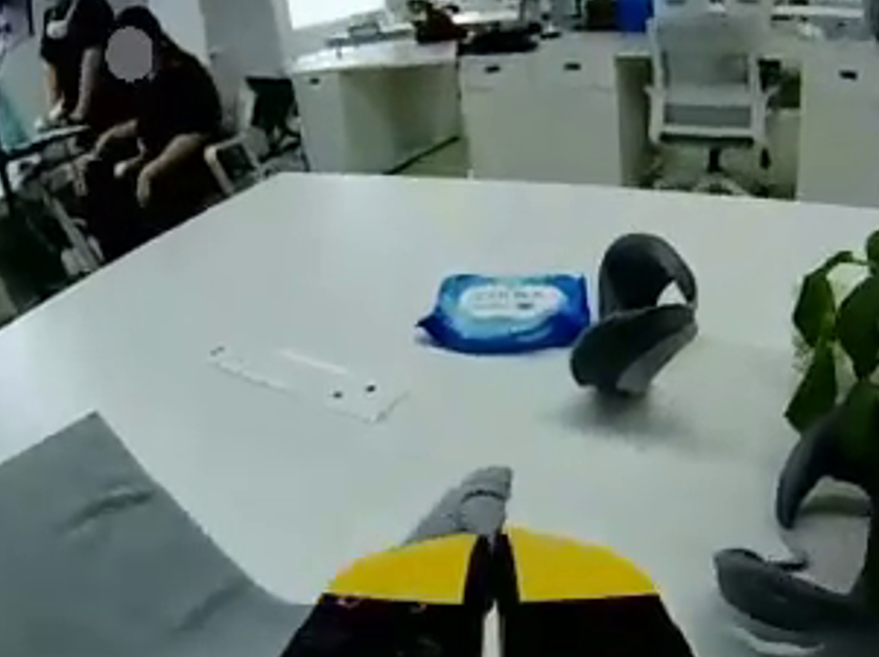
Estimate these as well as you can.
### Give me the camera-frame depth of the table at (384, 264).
approximately 85.0 centimetres

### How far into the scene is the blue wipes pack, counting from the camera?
approximately 64.9 centimetres

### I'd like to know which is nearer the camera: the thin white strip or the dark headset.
the dark headset

